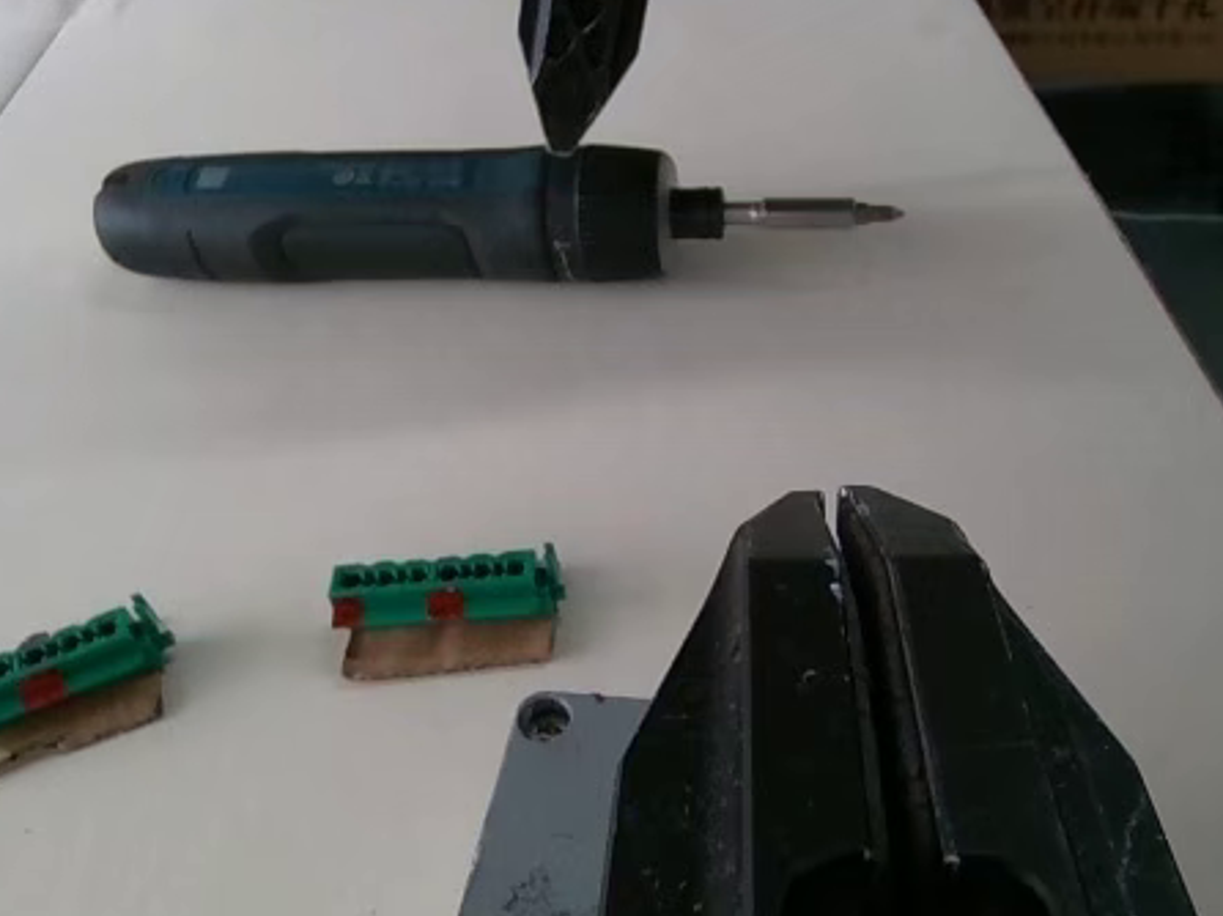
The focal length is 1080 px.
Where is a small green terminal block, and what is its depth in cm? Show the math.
Pixel: (53, 665)
Endpoints: (22, 642), (47, 706)
Size in pixels = sqrt((47 - 22)^2 + (706 - 642)^2) = 69 px
True size ≈ 1.4 cm
Distance = focal length * true size / size in pixels = 1080 * 1.4 / 69 = 21.9 cm
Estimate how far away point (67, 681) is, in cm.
21.5
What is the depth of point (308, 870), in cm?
20.0
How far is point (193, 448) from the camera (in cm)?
27.9
